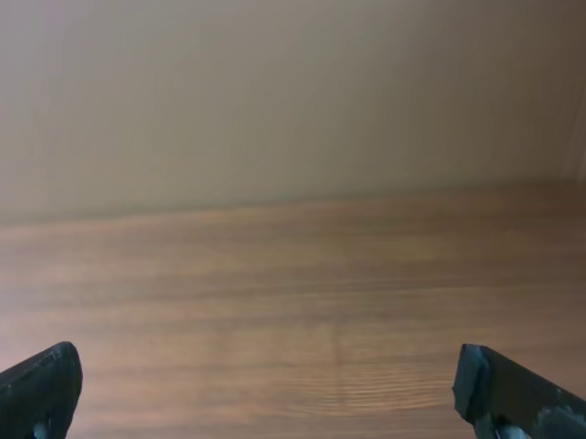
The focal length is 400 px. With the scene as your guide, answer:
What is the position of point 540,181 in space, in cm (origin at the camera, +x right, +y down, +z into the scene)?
(40.2, -6.3, 65.9)

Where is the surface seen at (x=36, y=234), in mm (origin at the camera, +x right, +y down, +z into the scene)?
(-395, 23, 587)

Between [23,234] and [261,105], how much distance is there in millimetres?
417

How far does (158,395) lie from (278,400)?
0.319ft

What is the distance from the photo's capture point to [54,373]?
81 mm

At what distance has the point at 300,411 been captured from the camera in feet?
0.962

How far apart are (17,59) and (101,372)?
458 millimetres

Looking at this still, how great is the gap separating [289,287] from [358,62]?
1.110 feet

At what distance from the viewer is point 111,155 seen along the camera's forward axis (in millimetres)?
594

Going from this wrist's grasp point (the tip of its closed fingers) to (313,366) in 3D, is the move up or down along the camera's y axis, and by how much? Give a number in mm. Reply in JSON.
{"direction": "down", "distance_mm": 88}

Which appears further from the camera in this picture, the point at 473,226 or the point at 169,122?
the point at 169,122

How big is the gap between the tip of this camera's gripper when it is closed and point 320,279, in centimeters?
35.2

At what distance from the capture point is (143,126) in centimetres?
57.9

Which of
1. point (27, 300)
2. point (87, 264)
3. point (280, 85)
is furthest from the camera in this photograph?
point (280, 85)

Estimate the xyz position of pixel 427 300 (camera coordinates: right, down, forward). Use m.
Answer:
(0.134, 0.081, 0.402)

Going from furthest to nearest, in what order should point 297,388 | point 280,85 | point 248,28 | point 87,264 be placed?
point 280,85 > point 248,28 > point 87,264 > point 297,388

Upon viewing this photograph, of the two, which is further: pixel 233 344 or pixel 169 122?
pixel 169 122

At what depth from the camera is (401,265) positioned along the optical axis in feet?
1.511

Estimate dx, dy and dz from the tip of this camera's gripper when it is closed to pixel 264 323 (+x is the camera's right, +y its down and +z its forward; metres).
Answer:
(-0.023, 0.066, 0.288)

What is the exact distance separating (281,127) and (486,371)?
54.1cm

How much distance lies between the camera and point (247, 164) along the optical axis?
61.7cm

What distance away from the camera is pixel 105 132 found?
579mm

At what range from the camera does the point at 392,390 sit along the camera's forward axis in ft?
1.007

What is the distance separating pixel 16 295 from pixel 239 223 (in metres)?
0.292

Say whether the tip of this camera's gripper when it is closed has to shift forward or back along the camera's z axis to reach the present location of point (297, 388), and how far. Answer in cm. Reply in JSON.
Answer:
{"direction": "forward", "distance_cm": 21.8}

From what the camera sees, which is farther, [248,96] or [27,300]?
[248,96]

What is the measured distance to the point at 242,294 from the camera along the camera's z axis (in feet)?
1.400
